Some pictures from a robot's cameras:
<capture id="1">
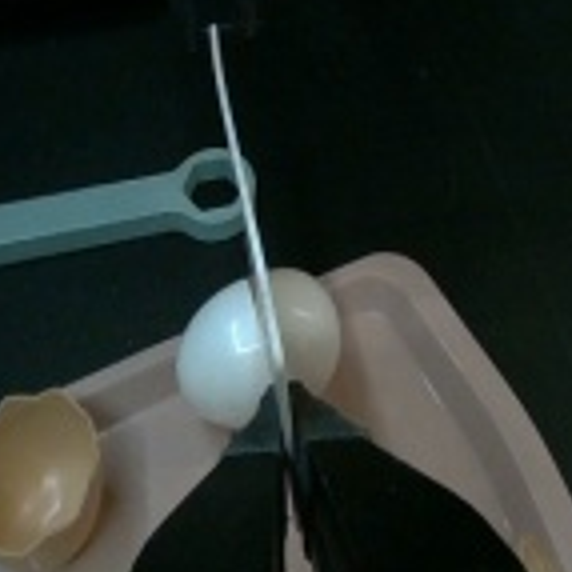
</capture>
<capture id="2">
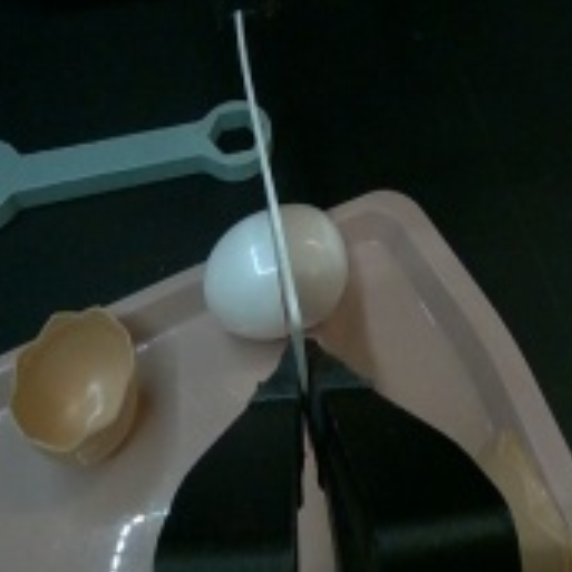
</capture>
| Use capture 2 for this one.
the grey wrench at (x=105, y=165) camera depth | 24.5cm |
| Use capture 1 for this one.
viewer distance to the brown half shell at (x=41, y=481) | 20.0cm |
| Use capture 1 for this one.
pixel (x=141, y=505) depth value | 20.2cm |
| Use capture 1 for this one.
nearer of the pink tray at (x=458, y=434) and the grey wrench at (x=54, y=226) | the pink tray |
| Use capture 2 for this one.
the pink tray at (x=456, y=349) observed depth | 20.5cm |
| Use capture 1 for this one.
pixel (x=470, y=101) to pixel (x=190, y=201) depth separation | 4.1cm |
